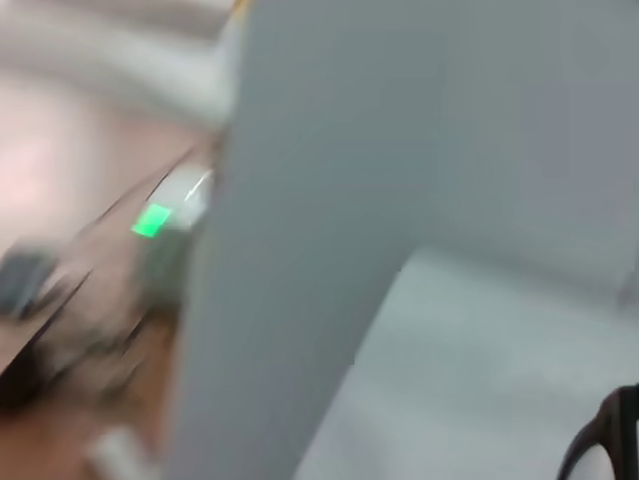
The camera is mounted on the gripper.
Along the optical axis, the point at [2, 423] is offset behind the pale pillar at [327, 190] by 1.1 m.
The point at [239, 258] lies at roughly 0.8 m from the camera.
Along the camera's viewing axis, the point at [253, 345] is 0.8 m out.
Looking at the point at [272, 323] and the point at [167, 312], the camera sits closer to the point at [272, 323].
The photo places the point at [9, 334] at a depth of 2.2 m.
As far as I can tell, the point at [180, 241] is 2.4 m from the camera.
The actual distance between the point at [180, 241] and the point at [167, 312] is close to 0.2 m.
